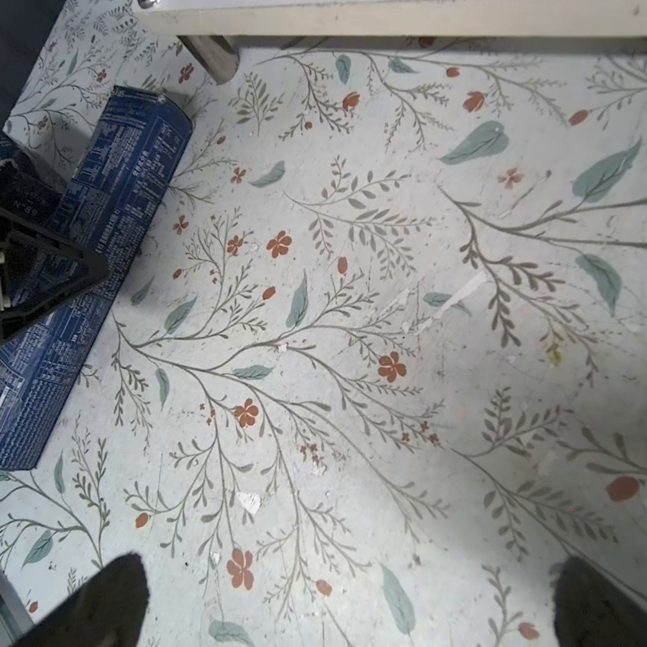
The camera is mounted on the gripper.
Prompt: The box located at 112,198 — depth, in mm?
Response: The box located at 112,198 sits about 288mm away.

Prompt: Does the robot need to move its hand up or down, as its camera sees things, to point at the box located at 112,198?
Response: Up in the wrist-cam view.

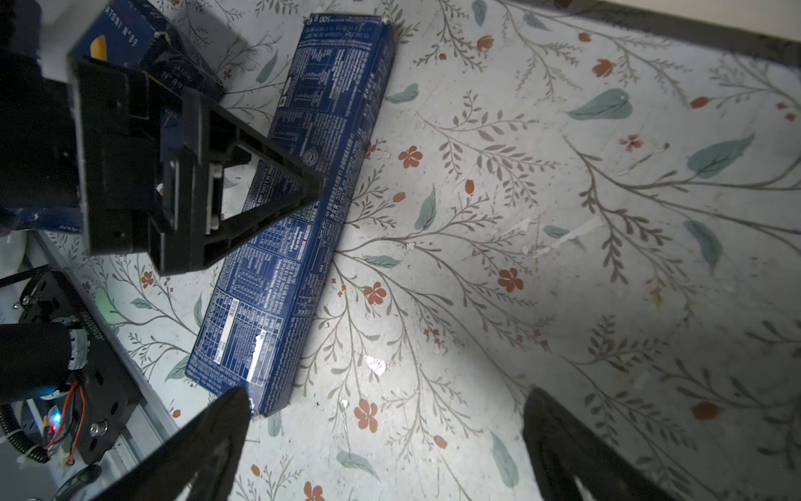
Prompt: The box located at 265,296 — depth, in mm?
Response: The box located at 265,296 sits about 185mm away.

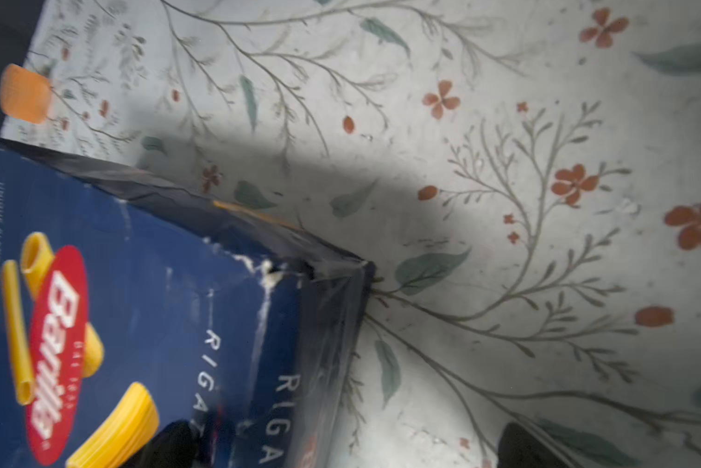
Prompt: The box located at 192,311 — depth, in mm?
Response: The box sits about 87mm away.

